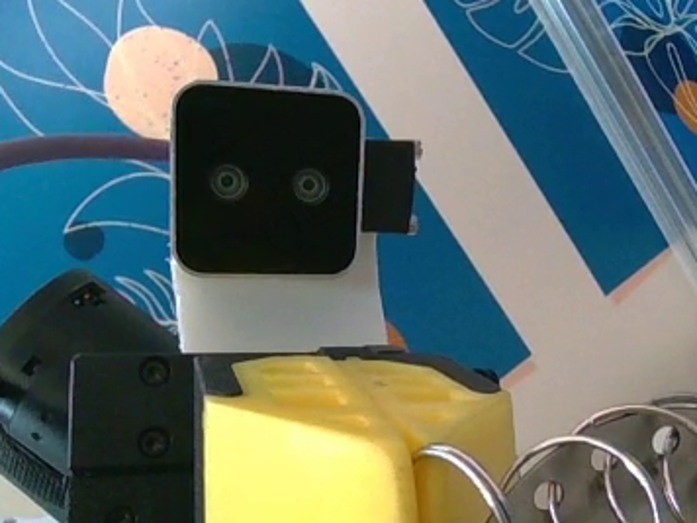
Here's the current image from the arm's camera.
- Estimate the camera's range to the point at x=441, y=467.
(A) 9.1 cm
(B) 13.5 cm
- A
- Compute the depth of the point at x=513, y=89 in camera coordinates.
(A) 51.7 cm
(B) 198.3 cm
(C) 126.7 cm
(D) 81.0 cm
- D
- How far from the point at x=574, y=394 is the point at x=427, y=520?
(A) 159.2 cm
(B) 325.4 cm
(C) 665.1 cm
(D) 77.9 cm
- D
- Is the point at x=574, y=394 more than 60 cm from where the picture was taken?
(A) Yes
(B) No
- A
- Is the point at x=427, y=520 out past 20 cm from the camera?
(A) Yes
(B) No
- B
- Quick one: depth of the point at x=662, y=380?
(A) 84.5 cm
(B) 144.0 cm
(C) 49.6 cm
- A
